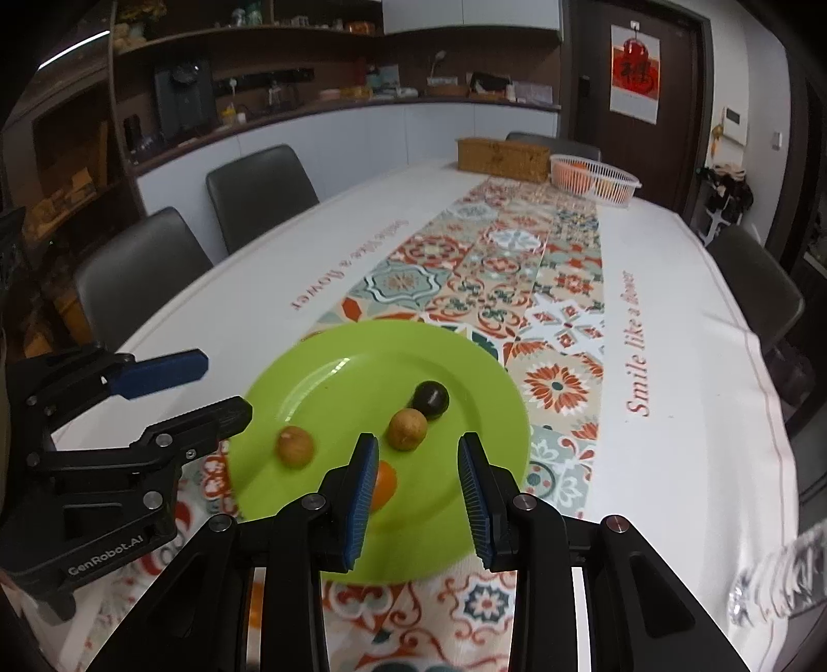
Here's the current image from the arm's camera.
[INFO] the white basket near x=601, y=183–the green plate near x=342, y=383 distance (m): 0.785
[INFO] the dark fruit near x=429, y=400–the brown fruit near x=409, y=425 distance (m): 0.027
[INFO] nearer to lens (the brown fruit near x=409, y=425 / the green plate): brown fruit
[INFO] width across the brown fruit near x=409, y=425 (m): 0.025
